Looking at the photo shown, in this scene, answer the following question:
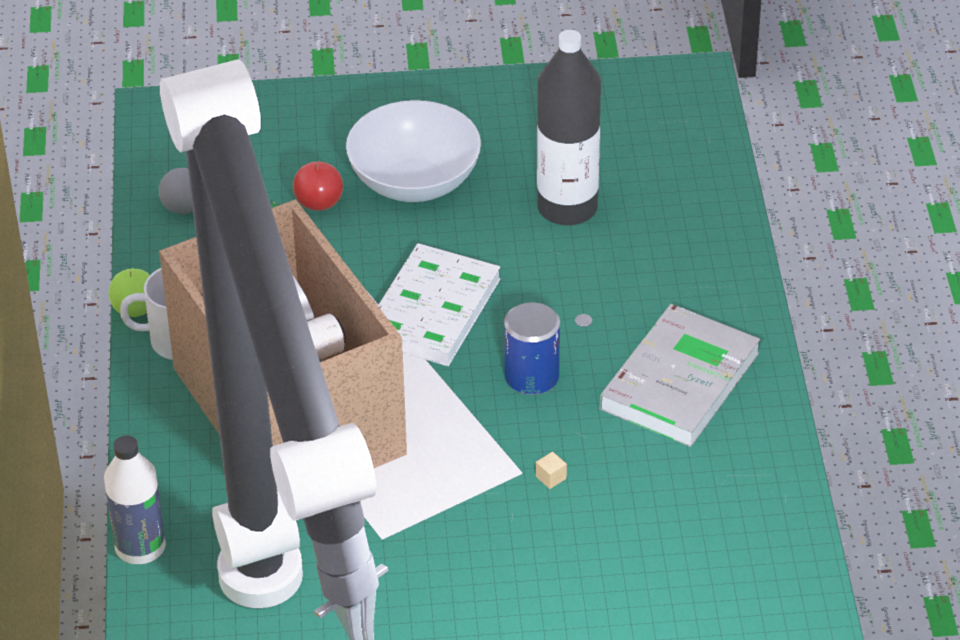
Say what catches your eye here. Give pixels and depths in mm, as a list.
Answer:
- book (437, 301): 3890 mm
- block (551, 470): 3660 mm

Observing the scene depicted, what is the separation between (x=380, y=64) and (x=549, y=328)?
2073 millimetres

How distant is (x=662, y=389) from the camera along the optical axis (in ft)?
12.34

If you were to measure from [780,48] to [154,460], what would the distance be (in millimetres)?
2387

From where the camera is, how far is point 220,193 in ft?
9.78

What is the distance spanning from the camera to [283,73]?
5.70 m

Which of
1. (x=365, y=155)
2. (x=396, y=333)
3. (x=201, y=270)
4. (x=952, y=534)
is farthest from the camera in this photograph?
(x=952, y=534)

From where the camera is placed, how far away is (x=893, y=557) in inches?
187.64

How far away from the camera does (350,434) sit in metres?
2.90

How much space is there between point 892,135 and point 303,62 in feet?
3.92

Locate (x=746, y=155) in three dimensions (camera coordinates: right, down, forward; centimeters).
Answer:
(39.2, -24.2, 413.8)

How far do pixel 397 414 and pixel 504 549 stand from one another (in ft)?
0.74

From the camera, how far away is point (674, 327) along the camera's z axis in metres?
3.85

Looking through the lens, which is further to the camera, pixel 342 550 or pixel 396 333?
pixel 396 333

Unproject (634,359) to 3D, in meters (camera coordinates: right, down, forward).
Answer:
(0.209, 0.053, 3.802)

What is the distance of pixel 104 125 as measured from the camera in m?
5.59

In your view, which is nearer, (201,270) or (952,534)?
(201,270)

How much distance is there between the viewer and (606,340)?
3.87 metres
